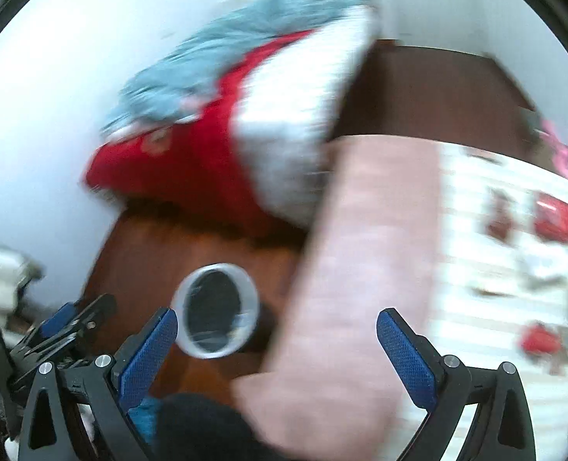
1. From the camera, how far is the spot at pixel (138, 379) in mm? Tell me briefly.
Looks like 62 mm.
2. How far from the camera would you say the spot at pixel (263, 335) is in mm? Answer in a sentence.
Its depth is about 664 mm.
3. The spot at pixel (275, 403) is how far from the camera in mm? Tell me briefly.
Approximately 261 mm.
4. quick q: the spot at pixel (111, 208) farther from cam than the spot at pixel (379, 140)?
Yes.
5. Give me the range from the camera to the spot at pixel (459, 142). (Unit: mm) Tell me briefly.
Maybe 875 mm.
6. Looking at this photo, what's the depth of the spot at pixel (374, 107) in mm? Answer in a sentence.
The camera is 1175 mm from the spot at pixel (374, 107).
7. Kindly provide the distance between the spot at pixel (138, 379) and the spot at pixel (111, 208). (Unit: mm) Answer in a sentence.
It's about 1835 mm.
